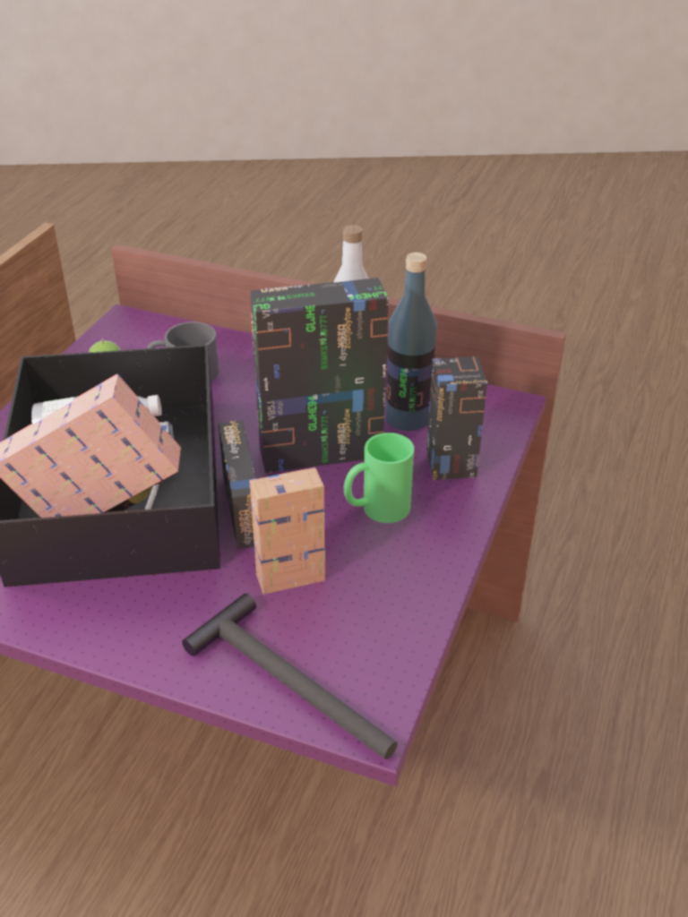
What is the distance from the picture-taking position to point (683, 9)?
149.21 inches

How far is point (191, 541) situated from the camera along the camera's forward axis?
1422 millimetres

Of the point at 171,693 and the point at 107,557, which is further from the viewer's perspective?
the point at 107,557

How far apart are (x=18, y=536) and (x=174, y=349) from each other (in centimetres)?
44.8

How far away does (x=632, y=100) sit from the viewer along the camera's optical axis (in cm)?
399.6

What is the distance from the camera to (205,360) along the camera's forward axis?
1.708 metres

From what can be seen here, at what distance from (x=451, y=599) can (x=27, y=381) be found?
2.563 feet

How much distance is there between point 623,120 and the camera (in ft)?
13.267

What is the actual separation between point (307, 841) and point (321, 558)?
2.152 ft

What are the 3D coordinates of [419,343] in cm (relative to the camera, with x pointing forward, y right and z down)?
(160.4, 11.8, -17.9)

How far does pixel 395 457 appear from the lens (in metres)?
1.542

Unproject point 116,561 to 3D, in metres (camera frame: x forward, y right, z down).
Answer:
(1.428, -0.316, 0.142)

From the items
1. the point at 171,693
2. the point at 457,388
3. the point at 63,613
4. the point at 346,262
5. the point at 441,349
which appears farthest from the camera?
the point at 441,349

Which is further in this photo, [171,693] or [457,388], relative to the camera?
[457,388]

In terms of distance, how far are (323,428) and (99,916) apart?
886 mm

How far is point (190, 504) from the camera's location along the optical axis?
1564 millimetres

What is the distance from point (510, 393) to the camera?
1796mm

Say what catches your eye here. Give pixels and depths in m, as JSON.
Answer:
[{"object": "mug", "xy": [384, 478], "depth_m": 1.485}]
